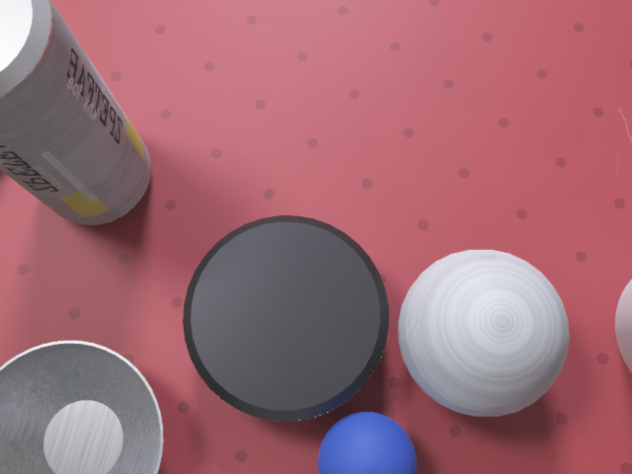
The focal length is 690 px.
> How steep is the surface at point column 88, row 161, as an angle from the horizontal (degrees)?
90
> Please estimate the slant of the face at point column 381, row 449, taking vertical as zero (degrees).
68
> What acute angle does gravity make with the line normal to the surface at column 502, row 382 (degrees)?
38
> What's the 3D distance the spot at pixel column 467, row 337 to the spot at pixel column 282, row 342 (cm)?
7
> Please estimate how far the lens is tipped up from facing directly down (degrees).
15
